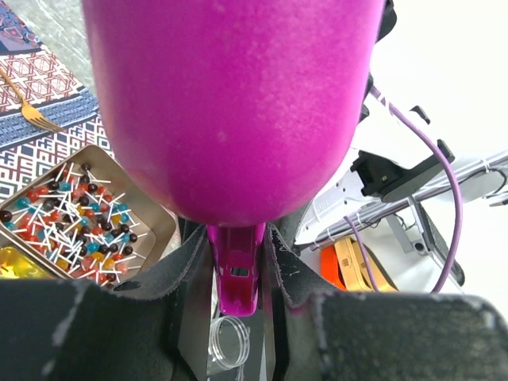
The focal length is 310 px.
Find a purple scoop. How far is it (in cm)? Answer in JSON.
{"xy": [230, 98], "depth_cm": 6.3}
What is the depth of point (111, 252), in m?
0.442
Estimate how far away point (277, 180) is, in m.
0.076
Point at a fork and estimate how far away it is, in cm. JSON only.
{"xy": [30, 113], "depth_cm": 45.0}
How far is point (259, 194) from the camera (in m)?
0.078
